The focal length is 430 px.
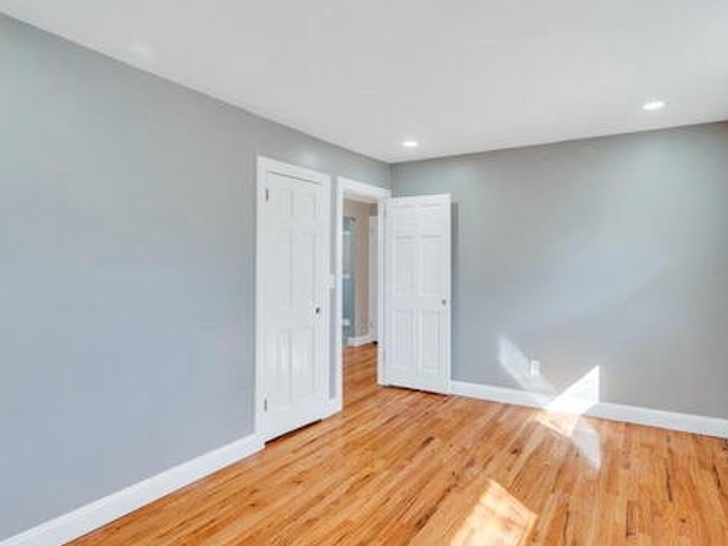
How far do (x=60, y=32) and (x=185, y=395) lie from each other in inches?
79.7

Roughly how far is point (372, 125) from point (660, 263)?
8.45 ft

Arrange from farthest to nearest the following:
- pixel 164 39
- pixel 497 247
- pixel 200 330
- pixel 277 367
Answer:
pixel 497 247, pixel 277 367, pixel 200 330, pixel 164 39

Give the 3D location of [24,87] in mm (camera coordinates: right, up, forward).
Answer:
(-1531, 854, 2165)

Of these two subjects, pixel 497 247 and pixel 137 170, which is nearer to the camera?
pixel 137 170

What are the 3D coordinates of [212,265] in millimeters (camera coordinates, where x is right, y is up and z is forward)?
(-968, 54, 2973)

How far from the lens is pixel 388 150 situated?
4.18 metres

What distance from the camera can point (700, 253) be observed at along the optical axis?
3.07 meters

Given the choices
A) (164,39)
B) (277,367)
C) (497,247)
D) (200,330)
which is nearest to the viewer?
(164,39)

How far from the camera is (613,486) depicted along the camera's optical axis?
2.45 m

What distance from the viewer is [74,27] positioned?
217cm

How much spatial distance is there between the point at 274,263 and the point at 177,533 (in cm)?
177

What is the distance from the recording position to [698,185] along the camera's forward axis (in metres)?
3.07

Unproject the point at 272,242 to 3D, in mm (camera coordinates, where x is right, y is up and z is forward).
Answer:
(-669, 239, 3383)

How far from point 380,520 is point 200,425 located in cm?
132

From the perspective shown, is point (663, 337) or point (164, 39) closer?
point (164, 39)

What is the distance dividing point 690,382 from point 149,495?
3818 mm

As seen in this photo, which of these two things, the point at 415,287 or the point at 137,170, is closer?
the point at 137,170

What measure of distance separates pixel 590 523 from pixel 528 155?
2.99 m

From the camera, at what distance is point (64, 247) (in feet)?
7.51

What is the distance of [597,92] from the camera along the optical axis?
8.44 ft

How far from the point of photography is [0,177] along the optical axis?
2098mm

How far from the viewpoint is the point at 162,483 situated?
2.68 m
